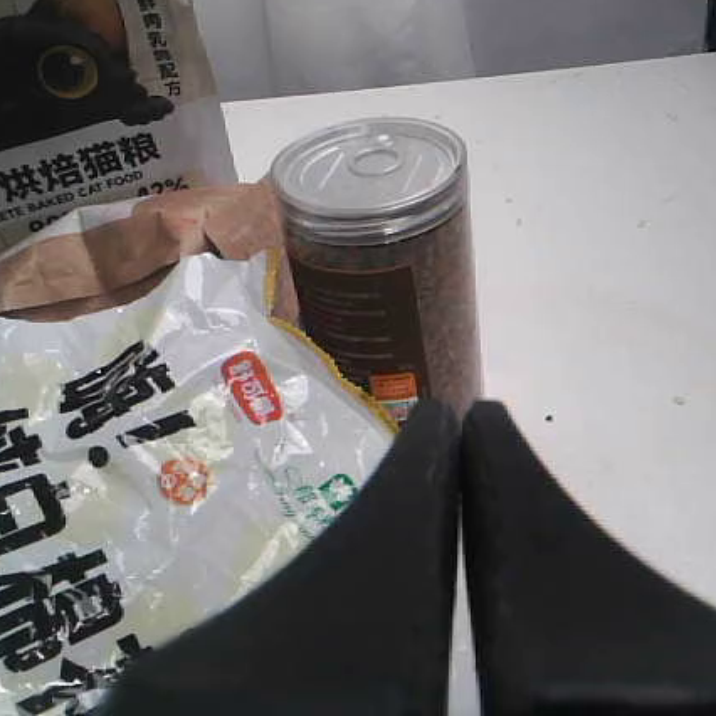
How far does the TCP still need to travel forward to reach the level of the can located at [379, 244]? 0.157 m
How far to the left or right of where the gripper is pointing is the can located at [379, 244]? 0.022 m left
